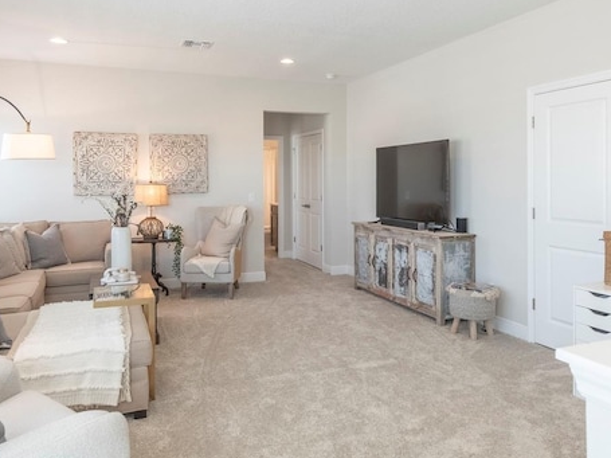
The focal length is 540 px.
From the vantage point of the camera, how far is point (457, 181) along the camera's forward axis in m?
5.23

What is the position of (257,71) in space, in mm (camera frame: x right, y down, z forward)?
(-568, -1853, 6456)

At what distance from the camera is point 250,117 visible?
6.89 metres

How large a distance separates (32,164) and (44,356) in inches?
157

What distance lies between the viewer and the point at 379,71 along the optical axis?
21.3ft

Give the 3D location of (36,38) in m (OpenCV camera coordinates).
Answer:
(-2.42, -1.72, 4.98)

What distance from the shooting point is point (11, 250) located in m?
4.85

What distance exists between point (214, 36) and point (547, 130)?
9.67 feet

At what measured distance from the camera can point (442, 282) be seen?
483 cm

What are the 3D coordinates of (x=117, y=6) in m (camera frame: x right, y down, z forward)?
(-1.39, -1.65, 4.07)

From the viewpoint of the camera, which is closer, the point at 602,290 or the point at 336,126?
the point at 602,290

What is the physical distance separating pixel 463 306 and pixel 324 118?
390cm

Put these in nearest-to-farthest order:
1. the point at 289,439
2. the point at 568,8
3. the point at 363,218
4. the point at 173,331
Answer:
the point at 289,439, the point at 568,8, the point at 173,331, the point at 363,218

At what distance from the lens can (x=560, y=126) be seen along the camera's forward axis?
4.04 metres

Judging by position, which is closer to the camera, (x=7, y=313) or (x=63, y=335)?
(x=63, y=335)

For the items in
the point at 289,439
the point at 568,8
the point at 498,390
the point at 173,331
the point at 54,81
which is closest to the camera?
the point at 289,439

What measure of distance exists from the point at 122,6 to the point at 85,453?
11.6ft

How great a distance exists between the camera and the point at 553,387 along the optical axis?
3327 millimetres

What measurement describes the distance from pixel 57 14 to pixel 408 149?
3.36 m

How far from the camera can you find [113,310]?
3.44 metres

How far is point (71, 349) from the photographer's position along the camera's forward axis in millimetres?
2731

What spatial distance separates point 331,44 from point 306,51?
1.11 ft

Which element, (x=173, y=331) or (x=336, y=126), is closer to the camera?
(x=173, y=331)
